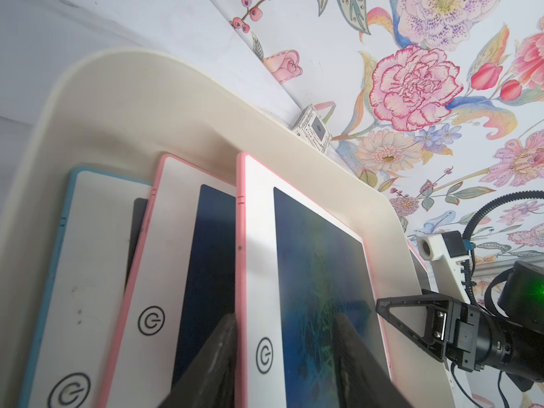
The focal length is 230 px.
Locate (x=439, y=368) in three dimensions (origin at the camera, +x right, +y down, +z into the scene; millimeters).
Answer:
(177, 162, 232)

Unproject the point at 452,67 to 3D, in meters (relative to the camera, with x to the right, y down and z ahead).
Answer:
(0.278, -0.197, 0.329)

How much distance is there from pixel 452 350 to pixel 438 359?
0.021 metres

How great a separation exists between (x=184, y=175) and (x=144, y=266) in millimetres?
59

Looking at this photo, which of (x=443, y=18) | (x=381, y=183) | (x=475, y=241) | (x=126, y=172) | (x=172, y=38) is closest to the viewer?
(x=126, y=172)

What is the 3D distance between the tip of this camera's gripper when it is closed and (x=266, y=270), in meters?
0.027

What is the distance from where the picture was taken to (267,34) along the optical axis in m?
0.343

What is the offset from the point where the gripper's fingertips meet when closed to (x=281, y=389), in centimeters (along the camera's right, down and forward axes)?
(-0.2, 2.6, 0.3)

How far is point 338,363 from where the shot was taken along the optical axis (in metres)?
0.090

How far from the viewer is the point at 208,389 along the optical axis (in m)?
0.065

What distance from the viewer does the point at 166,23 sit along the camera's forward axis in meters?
0.222

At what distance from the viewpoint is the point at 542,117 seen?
1.181ft

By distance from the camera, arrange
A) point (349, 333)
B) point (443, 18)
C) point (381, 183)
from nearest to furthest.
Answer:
point (349, 333), point (443, 18), point (381, 183)

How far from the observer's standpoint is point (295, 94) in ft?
1.329

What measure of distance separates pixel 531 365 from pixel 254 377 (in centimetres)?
32.6

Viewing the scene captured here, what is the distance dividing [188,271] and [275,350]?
66mm

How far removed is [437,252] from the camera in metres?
0.269

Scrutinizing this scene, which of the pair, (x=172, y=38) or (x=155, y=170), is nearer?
(x=155, y=170)

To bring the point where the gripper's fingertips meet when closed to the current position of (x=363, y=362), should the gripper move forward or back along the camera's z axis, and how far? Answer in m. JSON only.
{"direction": "back", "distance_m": 0.029}

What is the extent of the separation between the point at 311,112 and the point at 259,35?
133 mm

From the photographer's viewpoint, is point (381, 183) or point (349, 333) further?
point (381, 183)

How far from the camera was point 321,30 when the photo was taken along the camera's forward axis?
0.325 meters

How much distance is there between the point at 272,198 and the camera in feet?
0.477

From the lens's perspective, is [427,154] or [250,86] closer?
[250,86]

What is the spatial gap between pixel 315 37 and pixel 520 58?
30.1cm

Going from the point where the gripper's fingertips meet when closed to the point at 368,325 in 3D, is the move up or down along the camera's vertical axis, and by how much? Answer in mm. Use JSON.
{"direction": "down", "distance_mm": 71}

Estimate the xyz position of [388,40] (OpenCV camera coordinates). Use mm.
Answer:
(171, -225, 319)
